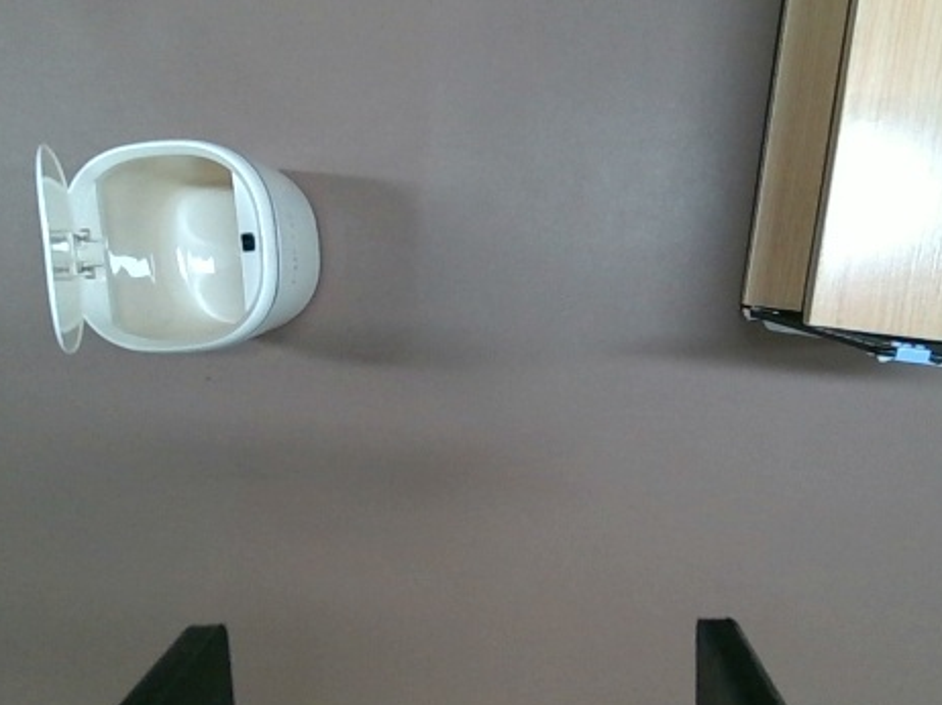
Operator: Need to align with the lid: what's my horizontal and vertical correction? I need it in mm.
Robot: Left: 265 mm; up: 75 mm
Operator: Along the approach vector, what's the offset from the TCP to the lid? I need it in mm.
Robot: 317 mm
